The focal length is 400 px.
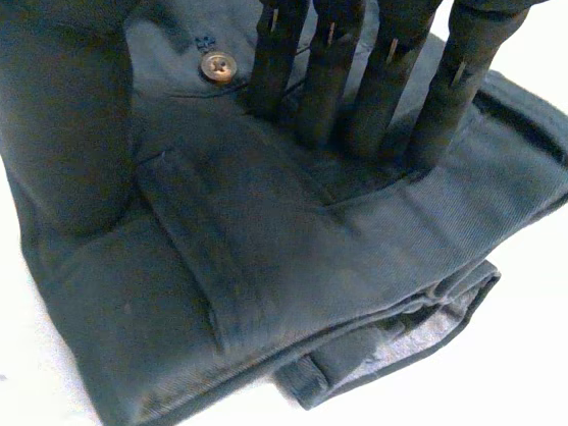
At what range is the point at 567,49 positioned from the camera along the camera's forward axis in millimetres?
512

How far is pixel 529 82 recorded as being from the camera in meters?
0.534

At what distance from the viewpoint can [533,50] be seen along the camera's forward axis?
0.533m

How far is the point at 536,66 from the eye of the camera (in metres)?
0.531

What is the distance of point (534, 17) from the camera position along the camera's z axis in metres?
0.533

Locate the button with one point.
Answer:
[219, 66]
